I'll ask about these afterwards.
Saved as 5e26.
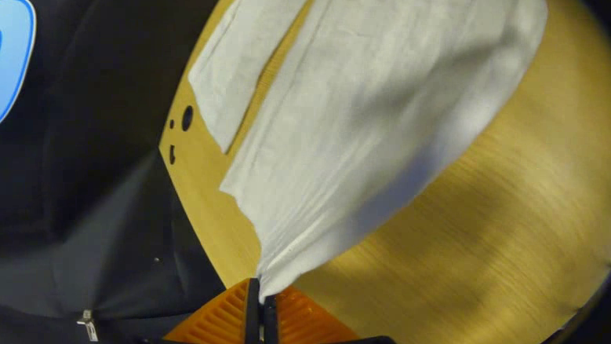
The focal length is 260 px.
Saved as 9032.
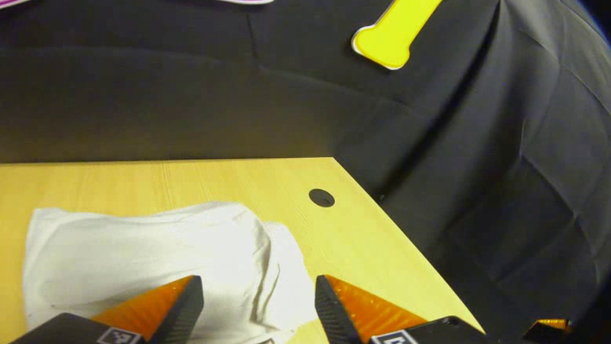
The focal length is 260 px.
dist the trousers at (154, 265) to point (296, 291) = 6 inches.
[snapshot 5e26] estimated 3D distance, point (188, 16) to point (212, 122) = 11 inches.
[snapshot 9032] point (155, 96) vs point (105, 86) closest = Point (105, 86).
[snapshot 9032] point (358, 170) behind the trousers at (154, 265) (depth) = 17 inches.
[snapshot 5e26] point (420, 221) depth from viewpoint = 6 inches.
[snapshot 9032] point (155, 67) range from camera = 8 inches.
